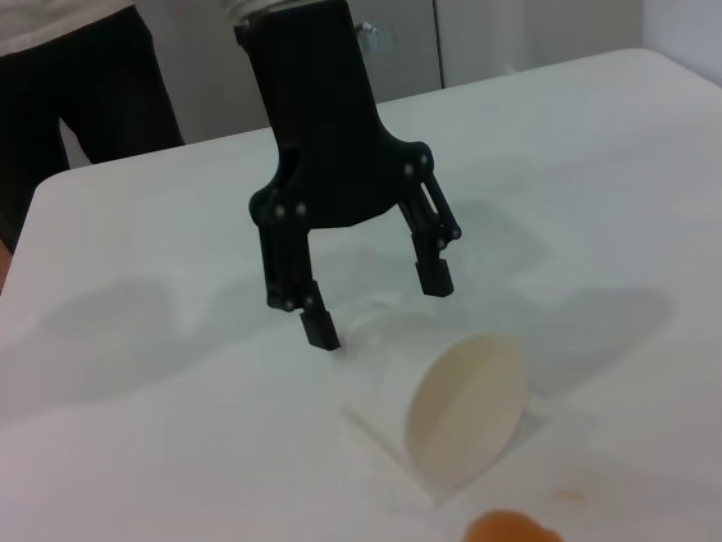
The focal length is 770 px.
[INFO] the spot at pixel (517, 185) depth: 0.607m
[INFO] distance camera to the spot at pixel (441, 518): 0.356m
[INFO] the spot at pixel (411, 251) depth from viewpoint: 0.547m
[INFO] the spot at pixel (328, 136) distance to camera: 0.345m
